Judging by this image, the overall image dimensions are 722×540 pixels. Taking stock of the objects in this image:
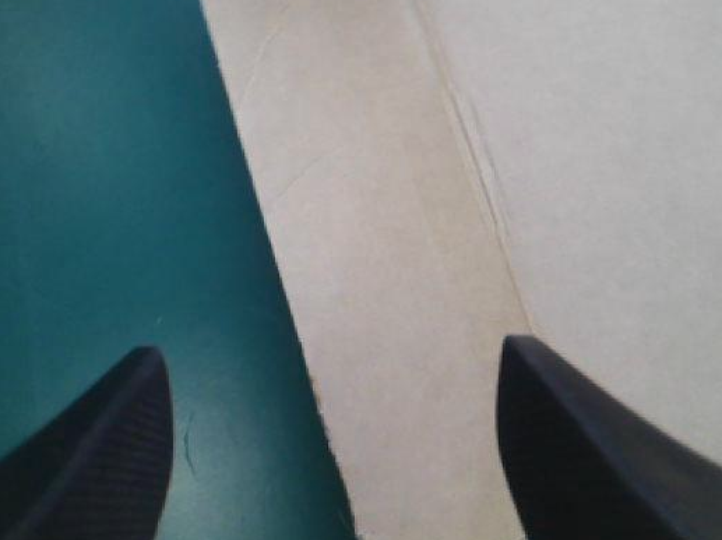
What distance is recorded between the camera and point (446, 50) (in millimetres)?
311

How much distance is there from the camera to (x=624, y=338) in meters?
0.296

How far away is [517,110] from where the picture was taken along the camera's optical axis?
0.306m

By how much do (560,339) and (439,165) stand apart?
9.1cm

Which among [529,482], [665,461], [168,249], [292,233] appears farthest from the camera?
[168,249]

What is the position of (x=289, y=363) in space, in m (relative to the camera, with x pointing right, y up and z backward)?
(-0.032, -0.042, -0.314)

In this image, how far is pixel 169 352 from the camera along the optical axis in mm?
319

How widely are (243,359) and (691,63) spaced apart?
0.233 metres

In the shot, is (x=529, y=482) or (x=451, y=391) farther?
(x=451, y=391)

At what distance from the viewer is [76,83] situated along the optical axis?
33.2cm

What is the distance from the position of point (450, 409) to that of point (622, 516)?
0.226 m

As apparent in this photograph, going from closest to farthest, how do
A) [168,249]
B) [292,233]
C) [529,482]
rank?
[529,482] < [292,233] < [168,249]

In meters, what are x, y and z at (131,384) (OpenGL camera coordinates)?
(-0.033, -0.016, -0.100)

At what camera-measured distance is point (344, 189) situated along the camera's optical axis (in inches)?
11.89

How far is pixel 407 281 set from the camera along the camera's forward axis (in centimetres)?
30.5

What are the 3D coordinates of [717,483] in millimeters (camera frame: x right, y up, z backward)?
(37, -22, -78)

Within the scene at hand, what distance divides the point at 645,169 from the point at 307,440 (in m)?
0.186

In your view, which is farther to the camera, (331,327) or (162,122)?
(162,122)

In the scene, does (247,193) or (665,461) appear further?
(247,193)

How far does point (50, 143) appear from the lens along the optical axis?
33.2cm

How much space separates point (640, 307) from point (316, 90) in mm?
165

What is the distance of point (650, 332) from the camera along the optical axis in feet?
0.968

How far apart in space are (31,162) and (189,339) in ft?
0.394
